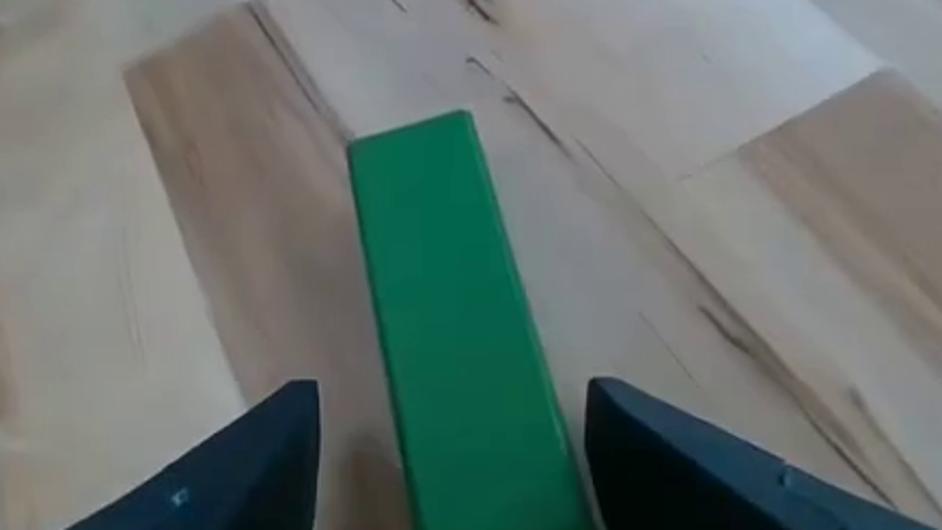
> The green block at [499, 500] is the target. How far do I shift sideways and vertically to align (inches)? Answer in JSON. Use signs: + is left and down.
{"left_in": -0.1, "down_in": 0.3}
